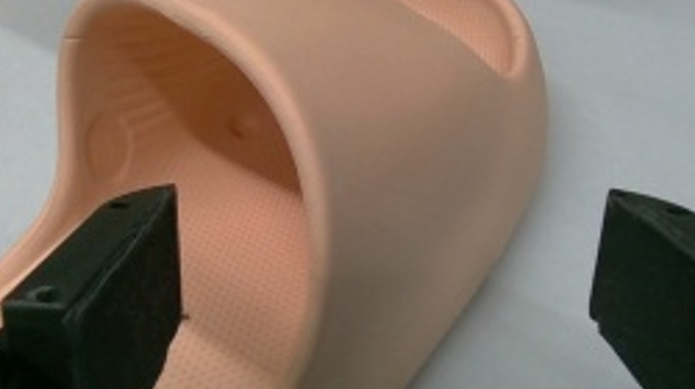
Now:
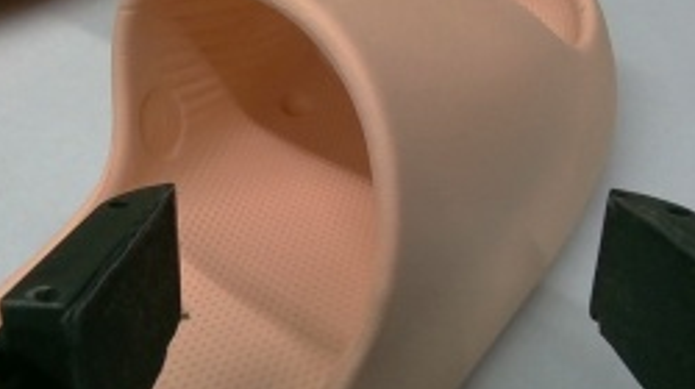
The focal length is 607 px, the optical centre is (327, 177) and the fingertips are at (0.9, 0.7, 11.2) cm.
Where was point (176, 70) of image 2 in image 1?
[122, 96]
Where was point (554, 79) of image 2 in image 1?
[486, 106]
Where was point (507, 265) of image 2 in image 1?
[440, 286]
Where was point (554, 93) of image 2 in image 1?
[484, 121]
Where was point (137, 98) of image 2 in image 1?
[83, 124]
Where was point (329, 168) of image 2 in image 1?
[275, 190]
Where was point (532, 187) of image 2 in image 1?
[463, 212]
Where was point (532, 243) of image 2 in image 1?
[465, 264]
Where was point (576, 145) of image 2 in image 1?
[507, 170]
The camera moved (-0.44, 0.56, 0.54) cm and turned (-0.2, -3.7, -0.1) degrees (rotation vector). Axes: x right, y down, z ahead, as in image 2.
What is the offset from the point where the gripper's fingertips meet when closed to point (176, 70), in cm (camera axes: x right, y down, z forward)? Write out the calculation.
Match in image 1: (122, 96)
Lens distortion: small
With the camera's turn undone = (122, 96) rotated by (0.2, 3.7, 0.1) degrees = (165, 95)
Shift in y = 95 − 70 = 25 px
Pixels from centre = 95 − 177 = -82 px
Depth = (focal length × move down − pixels from centre × move ahead) / shift = (607 × 0.56 − (-82) × 0.54) / 25 = (339.92 − (-44.28)) / 25 = 384.2 / 25 = 15.4 cm
Right of the camera = (x − centre x) × depth / focal length = (176 − 327) × 15.4 / 607 = -3.8 cm
Down from the camera = (y − centre y) × depth / focal length = (70 − 177) × 15.4 / 607 = -2.7 cm
Offset = (right, down, depth) − fingertips = (-3.8, -2.7, 15.4) − (0.9, 0.7, 11.2) = (-4.7, -3.4, 4.2) cm
If I closed now, would that point be between the fingertips? no
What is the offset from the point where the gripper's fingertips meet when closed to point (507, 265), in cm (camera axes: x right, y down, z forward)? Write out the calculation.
Match in image 1: (440, 286)
Lens distortion: small
With the camera's turn undone = (440, 286) rotated by (0.2, 3.7, 0.1) degrees = (481, 286)
Shift in x = 481 − 507 = -26 px
Pixels from centre = 481 − 327 = 154 px
Depth = (focal length × move right − pixels from centre × move ahead) / shift = (607 × (-0.44) − 154 × 0.54) / (-26) = (-267.08 − 83.16) / (-26) = -350.24 / (-26) = 13.5 cm
Right of the camera = (x − centre x) × depth / focal length = (507 − 327) × 13.5 / 607 = 4.0 cm
Down from the camera = (y − centre y) × depth / focal length = (265 − 177) × 13.5 / 607 = 2.0 cm
Offset = (right, down, depth) − fingertips = (4.0, 2.0, 13.5) − (0.9, 0.7, 11.2) = (3.1, 1.3, 2.3) cm
If I closed now, would that point be between the fingertips? no
